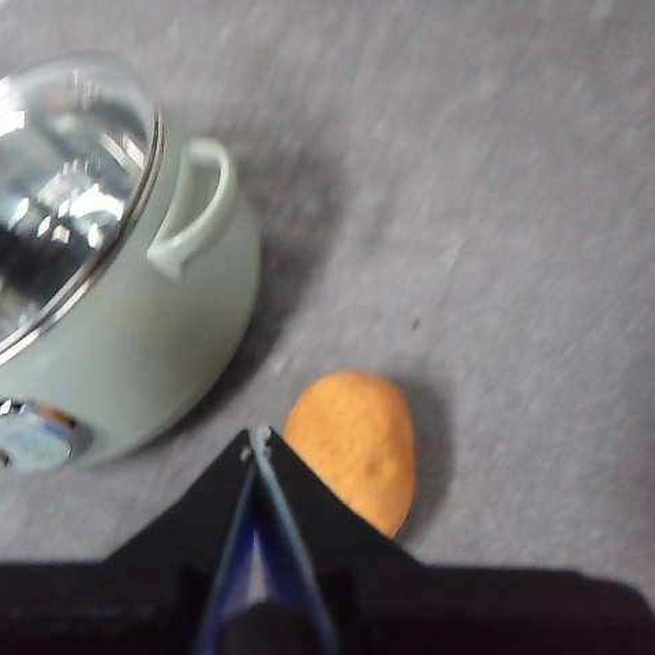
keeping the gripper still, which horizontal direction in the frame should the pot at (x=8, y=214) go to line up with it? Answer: Right.
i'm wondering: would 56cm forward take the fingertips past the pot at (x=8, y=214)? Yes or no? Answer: Yes.
